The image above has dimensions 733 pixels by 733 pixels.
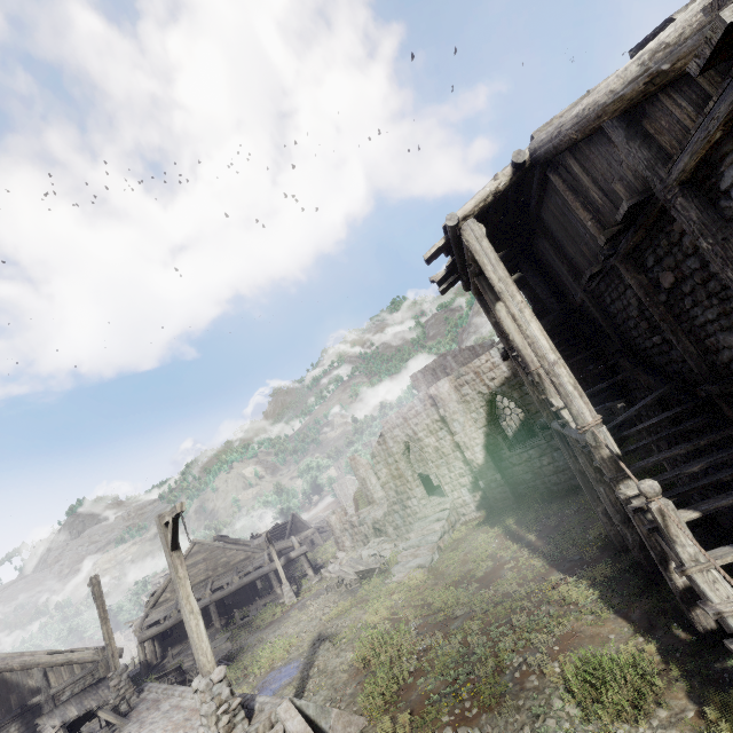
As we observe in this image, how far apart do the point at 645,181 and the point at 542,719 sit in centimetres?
894

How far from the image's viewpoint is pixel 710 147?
4.08m

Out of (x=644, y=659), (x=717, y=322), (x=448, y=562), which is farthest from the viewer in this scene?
(x=448, y=562)

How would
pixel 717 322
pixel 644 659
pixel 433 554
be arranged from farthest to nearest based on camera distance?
pixel 433 554 → pixel 644 659 → pixel 717 322

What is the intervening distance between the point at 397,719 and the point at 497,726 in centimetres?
231

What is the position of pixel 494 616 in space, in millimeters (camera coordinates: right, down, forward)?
(3596, 7047, 10320)

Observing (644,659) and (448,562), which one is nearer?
(644,659)

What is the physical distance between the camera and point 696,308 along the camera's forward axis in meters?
5.86

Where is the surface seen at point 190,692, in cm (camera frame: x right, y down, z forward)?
(-536, 994, 1118)

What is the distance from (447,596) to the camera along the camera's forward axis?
14.6 metres

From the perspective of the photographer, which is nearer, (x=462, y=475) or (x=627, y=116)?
(x=627, y=116)

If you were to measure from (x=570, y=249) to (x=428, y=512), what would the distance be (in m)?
17.0

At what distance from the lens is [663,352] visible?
24.7ft

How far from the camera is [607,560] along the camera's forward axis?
1023 centimetres

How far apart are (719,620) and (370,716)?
7.73 m

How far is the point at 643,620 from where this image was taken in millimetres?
7438

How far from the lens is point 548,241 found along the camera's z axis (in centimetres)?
993

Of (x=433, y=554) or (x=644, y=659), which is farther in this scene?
(x=433, y=554)

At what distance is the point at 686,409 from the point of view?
691 cm

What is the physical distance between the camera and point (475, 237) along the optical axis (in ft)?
27.1

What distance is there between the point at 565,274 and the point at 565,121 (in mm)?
4897

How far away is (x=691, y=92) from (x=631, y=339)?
18.8ft

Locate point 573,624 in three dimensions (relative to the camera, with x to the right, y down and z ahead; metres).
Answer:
(4.71, 5.88, 8.34)
